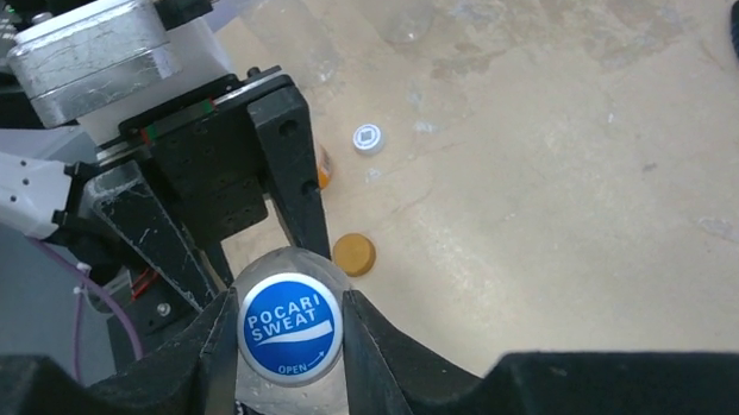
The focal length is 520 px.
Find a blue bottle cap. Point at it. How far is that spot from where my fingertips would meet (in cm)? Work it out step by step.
Where the fingertips would meet: pixel (291, 303), depth: about 14.6 cm
Blue bottle cap: pixel (288, 318), depth: about 12.4 cm
Forward = object depth - fingertip depth = 12.4 - 14.6 = -2.2 cm
Right of the fingertips: about 0.0 cm
Down from the fingertips: about -0.2 cm
Total distance = sqrt(forward^2 + right^2 + down^2) = sqrt((-2.2)^2 + 0.0^2 + (-0.2)^2) = 2.2 cm
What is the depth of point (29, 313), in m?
0.656
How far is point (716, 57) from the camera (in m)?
0.418
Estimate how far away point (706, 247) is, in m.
0.370
